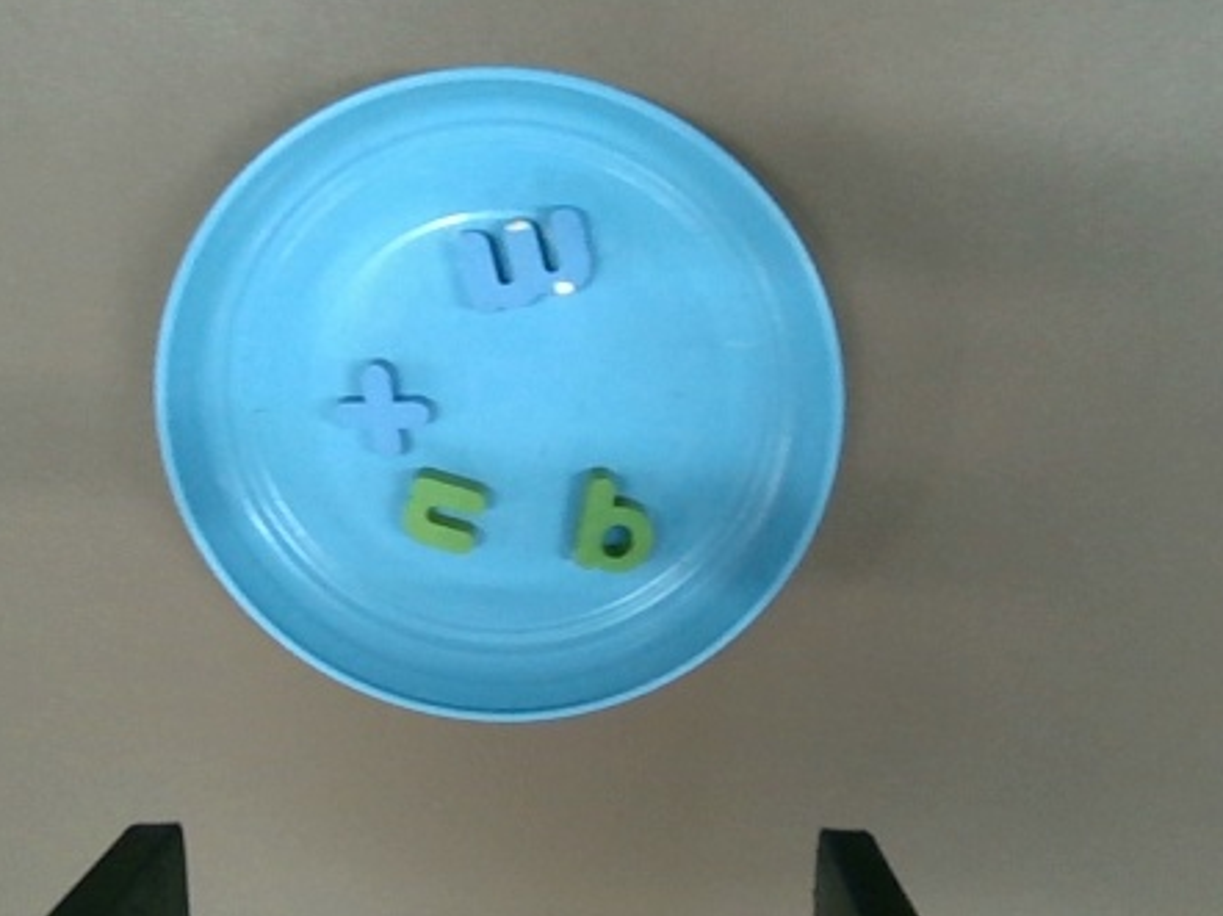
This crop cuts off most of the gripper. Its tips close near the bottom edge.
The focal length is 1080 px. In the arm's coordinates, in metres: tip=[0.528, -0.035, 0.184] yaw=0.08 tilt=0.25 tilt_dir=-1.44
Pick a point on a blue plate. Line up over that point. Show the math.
Blue plate: pixel (499, 363)
Where the gripper would land: (525, 481)
Error right in the image ~ -0.007 m
Error up in the image ~ 0.039 m
Image right, in the arm's axes = (cos(yaw), sin(yaw)) = (cos(0.08), sin(0.08)) = (0.997, 0.080)
Image up, in the arm's axes = (-sin(yaw), cos(yaw)) = (-0.080, 0.997)
Move = error right * image right + error up * image up = -0.007 * (0.997, 0.080) + 0.039 * (-0.080, 0.997) = (-0.010, 0.038) m
Goal = tip + move = (0.528, -0.035) + (-0.010, 0.038) = (0.518, 0.003) m
Length of the move = sqrt((-0.010)**2 + 0.038**2) = 0.039 m
Already lined up (within 0.02 m)? 0.039 >= 0.02, so no
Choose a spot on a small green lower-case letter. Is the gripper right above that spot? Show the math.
Small green lower-case letter: pixel (444, 499)
Where the gripper would land: (525, 481)
Error right in the image ~ -0.026 m
Error up in the image ~ -0.003 m
Image right, in the arm's axes = (cos(yaw), sin(yaw)) = (cos(0.08), sin(0.08)) = (0.997, 0.080)
Image up, in the arm's axes = (-sin(yaw), cos(yaw)) = (-0.080, 0.997)
Move = error right * image right + error up * image up = -0.026 * (0.997, 0.080) + (-0.003) * (-0.080, 0.997) = (-0.026, -0.005) m
Goal = tip + move = (0.528, -0.035) + (-0.026, -0.005) = (0.502, -0.040) m
Length of the move = sqrt((-0.026)**2 + (-0.005)**2) = 0.026 m
Lined up (within 0.02 m)? 0.026 >= 0.02, so no
